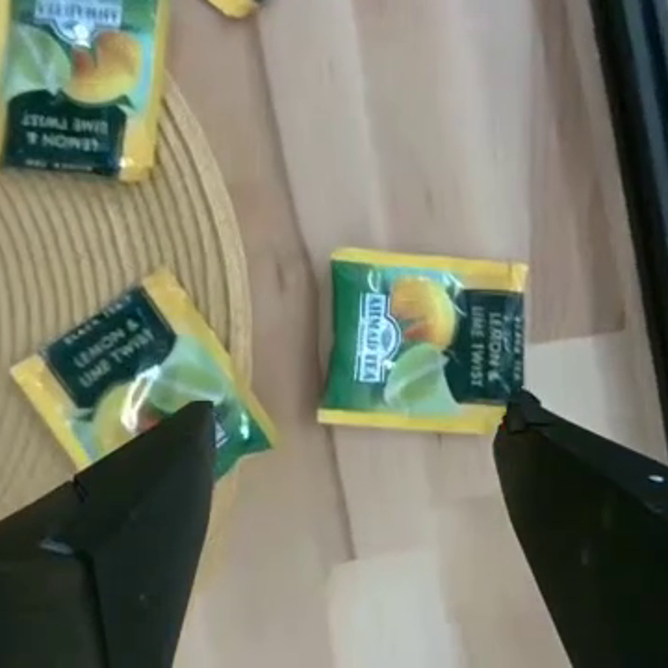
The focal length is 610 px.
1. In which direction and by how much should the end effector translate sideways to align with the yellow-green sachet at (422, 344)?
Just about 3.0cm right.
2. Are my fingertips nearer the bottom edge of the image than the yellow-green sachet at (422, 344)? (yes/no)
Yes.
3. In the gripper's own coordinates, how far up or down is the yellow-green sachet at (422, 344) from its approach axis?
Move the gripper 2.8cm down.
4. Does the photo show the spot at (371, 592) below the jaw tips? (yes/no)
Yes.
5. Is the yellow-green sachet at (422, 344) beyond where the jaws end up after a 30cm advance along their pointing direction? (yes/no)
No
